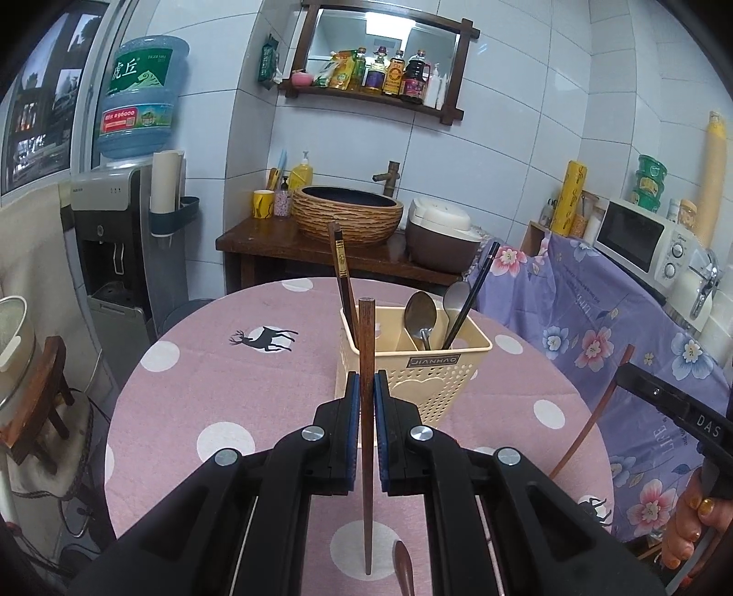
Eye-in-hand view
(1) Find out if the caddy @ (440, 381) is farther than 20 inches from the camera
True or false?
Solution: False.
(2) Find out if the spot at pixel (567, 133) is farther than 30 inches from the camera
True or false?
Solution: True.
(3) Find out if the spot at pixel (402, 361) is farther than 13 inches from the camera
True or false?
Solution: False.
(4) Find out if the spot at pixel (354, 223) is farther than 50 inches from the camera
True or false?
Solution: False.
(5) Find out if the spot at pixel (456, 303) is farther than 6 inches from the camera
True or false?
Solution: True.
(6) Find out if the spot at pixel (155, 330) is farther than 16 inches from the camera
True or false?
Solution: True.
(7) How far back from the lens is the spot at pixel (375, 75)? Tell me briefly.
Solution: About 32.0 inches.
